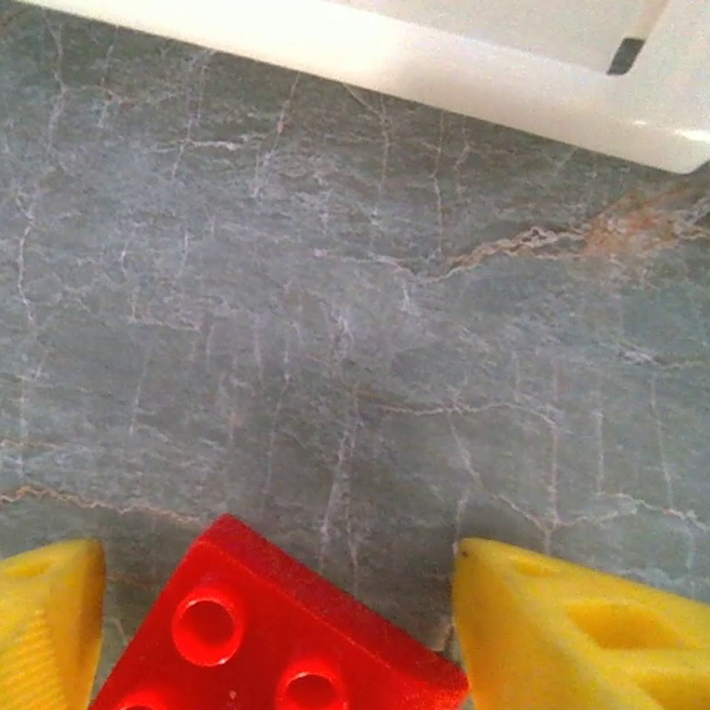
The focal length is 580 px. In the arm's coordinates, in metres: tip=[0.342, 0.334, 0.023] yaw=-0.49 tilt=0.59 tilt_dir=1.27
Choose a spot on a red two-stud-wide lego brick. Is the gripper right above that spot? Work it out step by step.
Red two-stud-wide lego brick: at (247, 632)
Going straight down, the gripper lands at: (280, 567)
Offset right in the picture: about -0.002 m
Offset up in the picture: about -0.005 m
Picture right, in the arm's axes = (cos(yaw), sin(yaw)) = (cos(-0.49), sin(-0.49)) = (0.882, -0.471)
Picture up, in the arm's axes = (-sin(yaw), cos(yaw)) = (0.471, 0.882)
Move = offset right * picture right + offset up * picture up = -0.002 * (0.882, -0.471) + (-0.005) * (0.471, 0.882) = (-0.004, -0.003) m
New position = tip + move = (0.342, 0.334) + (-0.004, -0.003) = (0.338, 0.331) m
Length of the move = sqrt((-0.004)^2 + (-0.003)^2) = 0.005 m
Lined up (within 0.02 m)? 0.005 < 0.02, so yes
